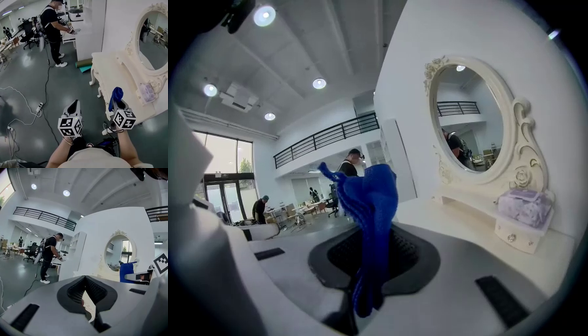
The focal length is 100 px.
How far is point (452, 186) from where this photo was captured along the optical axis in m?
0.572

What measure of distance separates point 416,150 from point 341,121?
3.953 metres

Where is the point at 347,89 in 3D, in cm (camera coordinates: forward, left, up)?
(358.3, 135.5, 362.6)

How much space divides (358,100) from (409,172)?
4322 millimetres

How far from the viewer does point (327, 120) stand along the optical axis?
3876mm

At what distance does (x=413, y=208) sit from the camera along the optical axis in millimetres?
671

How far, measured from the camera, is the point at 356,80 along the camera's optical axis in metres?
3.349

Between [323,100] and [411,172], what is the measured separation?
4933mm

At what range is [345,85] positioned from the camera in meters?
3.411

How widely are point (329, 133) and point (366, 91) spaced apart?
8.539 feet

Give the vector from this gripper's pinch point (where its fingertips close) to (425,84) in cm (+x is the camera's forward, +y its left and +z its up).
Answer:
(36.7, -30.4, 60.2)

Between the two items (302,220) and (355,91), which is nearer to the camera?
(302,220)

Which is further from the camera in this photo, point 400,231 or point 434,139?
point 434,139

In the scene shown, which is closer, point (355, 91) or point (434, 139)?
point (434, 139)

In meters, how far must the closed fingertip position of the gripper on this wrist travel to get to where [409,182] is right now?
1.491

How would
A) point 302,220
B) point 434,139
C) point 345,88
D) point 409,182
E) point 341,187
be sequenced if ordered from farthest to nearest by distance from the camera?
point 345,88 → point 302,220 → point 409,182 → point 434,139 → point 341,187

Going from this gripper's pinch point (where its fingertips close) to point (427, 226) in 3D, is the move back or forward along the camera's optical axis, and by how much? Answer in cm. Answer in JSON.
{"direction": "forward", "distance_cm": 31.1}

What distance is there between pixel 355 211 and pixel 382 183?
3.6 centimetres

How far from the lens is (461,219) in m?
0.356

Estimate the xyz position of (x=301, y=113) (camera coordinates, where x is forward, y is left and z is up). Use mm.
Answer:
(3726, 3728, 2824)

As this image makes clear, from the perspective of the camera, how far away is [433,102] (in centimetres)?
52.9

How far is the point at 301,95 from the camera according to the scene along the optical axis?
306.0cm

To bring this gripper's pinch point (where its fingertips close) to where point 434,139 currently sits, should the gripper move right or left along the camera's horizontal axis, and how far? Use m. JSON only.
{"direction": "right", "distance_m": 0.414}

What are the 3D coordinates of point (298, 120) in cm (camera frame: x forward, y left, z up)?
(390.7, 400.1, 259.7)

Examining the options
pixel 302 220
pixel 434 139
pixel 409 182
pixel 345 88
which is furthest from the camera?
pixel 345 88

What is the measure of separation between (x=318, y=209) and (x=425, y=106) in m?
4.907

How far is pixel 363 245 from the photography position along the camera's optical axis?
0.245 feet
